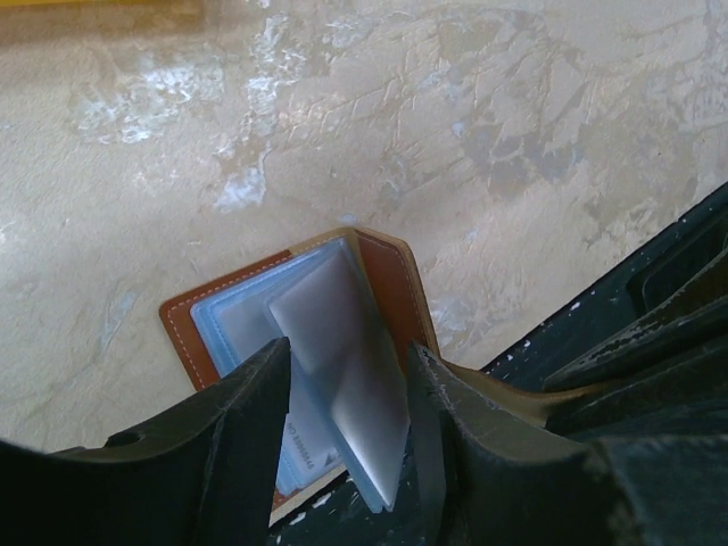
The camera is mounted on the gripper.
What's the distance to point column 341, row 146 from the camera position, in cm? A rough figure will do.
Around 20 cm.
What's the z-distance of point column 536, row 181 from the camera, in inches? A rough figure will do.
It's about 10 in away.
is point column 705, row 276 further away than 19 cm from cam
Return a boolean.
False
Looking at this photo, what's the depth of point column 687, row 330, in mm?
Estimated at 91 mm.
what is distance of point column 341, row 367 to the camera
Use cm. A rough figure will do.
18 cm.
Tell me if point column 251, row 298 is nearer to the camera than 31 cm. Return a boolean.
True
